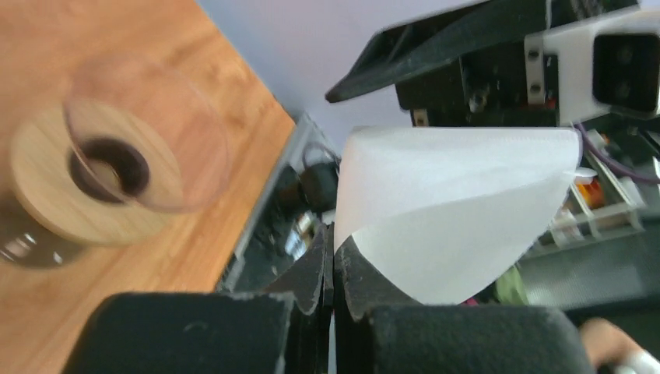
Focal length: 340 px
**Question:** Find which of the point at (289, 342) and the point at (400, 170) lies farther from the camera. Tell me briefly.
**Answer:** The point at (400, 170) lies farther out.

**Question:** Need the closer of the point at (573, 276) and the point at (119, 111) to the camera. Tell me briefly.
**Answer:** I'd say the point at (119, 111).

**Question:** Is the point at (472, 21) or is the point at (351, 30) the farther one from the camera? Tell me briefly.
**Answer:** My answer is the point at (351, 30).

